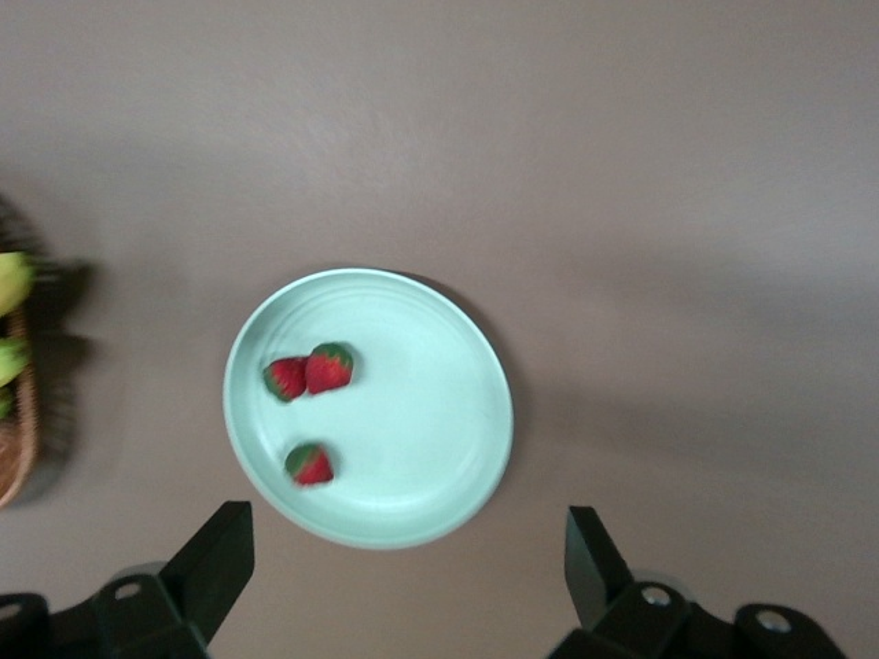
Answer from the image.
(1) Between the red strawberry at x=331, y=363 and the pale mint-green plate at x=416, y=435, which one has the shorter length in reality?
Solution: the red strawberry
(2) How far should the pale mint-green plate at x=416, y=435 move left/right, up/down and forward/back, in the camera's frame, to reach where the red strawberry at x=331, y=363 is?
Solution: left: 54mm / up: 52mm / back: 25mm
